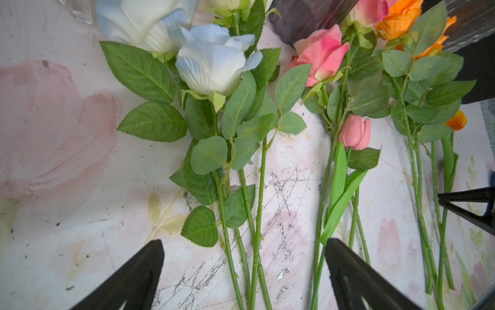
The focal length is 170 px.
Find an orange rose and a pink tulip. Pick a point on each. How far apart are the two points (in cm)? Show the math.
Orange rose: at (404, 11), depth ≈ 23.6 cm
Pink tulip: at (354, 134), depth ≈ 22.0 cm
Gap in the image plane ≈ 17.8 cm
Depth gap = 23.6 - 22.0 = 1.6 cm
Total distance = √(gap in the image plane² + depth gap²) = √(17.8² + 1.6²) = 17.9 cm
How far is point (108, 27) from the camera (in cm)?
13.7
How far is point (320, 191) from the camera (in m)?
0.240
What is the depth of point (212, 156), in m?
0.142
